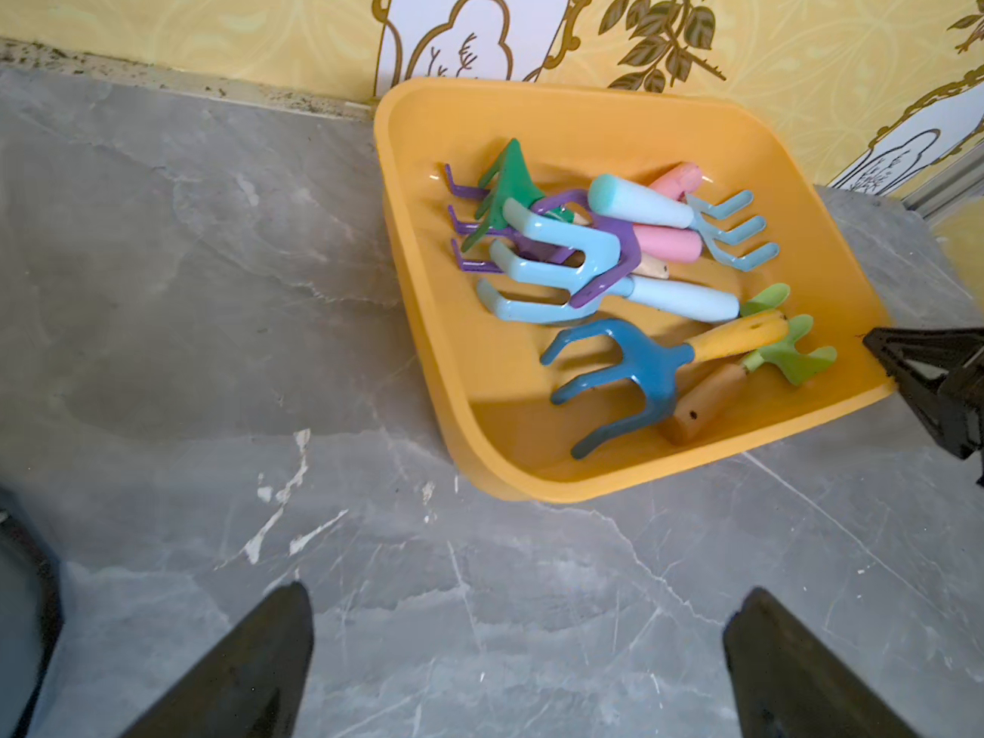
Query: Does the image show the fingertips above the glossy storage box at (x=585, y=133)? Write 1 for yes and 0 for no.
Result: 0
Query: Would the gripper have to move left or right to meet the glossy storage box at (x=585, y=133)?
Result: Right
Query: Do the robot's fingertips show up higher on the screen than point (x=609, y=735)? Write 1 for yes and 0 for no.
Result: 1
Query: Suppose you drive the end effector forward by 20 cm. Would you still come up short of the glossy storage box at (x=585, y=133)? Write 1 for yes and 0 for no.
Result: 1
